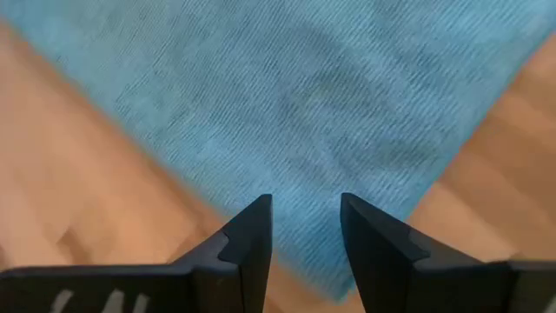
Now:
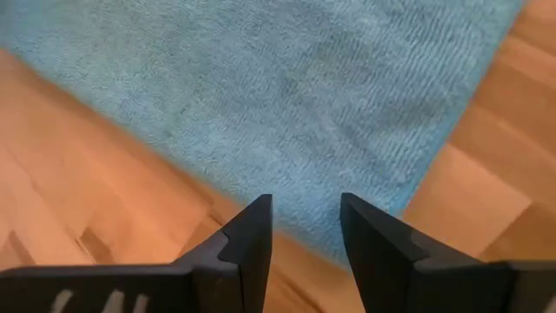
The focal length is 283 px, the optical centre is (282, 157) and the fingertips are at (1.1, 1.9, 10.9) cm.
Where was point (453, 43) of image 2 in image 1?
[455, 94]
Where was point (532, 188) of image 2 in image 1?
[517, 238]
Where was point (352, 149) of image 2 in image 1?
[344, 179]
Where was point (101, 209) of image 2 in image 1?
[85, 211]
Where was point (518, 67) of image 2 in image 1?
[512, 122]
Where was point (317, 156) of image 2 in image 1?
[310, 183]
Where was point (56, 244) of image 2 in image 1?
[34, 245]
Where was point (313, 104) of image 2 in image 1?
[310, 130]
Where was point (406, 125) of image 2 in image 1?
[398, 164]
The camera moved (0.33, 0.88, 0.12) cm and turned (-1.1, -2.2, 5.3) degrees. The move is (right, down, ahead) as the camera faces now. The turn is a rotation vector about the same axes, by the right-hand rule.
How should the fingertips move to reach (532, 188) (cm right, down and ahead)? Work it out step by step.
Match in image 1: (517, 238)
Lens distortion: small
Corrected for the turn = (517, 238) rotated by (1.1, 2.2, -5.3) degrees = (541, 212)
Shift in y = 212 - 188 = 24 px
Pixels from centre = 212 - 157 = 55 px
Depth = (focal length * move down - pixels from centre * move ahead) / shift = (283 * 0.88 - 55 * 0.12) / 24 = (249.04 - 6.6) / 24 = 242.44 / 24 = 10.1 cm
Right of the camera ≈ 9.1 cm
Down from the camera ≈ 1.1 cm
Offset = (right, down, depth) - fingertips = (9.1, 1.1, 10.1) - (1.1, 1.9, 10.9) = (8.0, -0.8, -0.8) cm
Between the fingers? no
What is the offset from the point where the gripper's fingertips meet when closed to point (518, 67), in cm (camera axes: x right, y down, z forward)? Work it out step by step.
Match in image 1: (512, 122)
Lens distortion: small
Corrected for the turn = (512, 122) rotated by (1.1, 2.2, -5.3) degrees = (527, 93)
Shift in y = 93 - 67 = 26 px
Pixels from centre = 93 - 157 = -64 px
Depth = (focal length * move down - pixels from centre * move ahead) / shift = (283 * 0.88 - (-64) * 0.12) / 26 = (249.04 - (-7.68)) / 26 = 256.72 / 26 = 9.9 cm
Right of the camera ≈ 8.4 cm
Down from the camera ≈ -3.2 cm
Offset = (right, down, depth) - fingertips = (8.4, -3.2, 9.9) - (1.1, 1.9, 10.9) = (7.3, -5.1, -1.0) cm
Between the fingers? no
